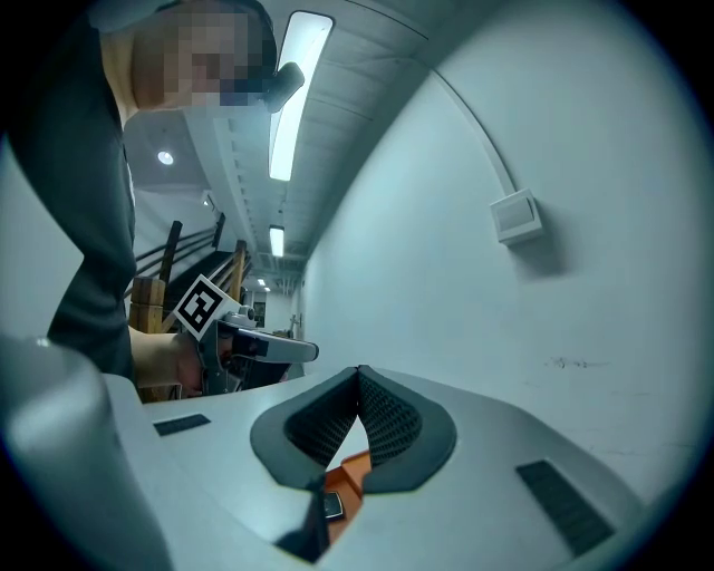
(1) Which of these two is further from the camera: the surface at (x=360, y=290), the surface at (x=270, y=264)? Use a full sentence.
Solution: For the surface at (x=360, y=290) versus the surface at (x=270, y=264), the deeper object is the surface at (x=270, y=264).
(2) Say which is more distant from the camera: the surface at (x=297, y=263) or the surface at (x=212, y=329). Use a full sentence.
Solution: Of the surface at (x=297, y=263) and the surface at (x=212, y=329), the one farther from the camera is the surface at (x=297, y=263).
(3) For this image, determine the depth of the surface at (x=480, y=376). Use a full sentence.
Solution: The camera depth at the surface at (x=480, y=376) is 30 cm.
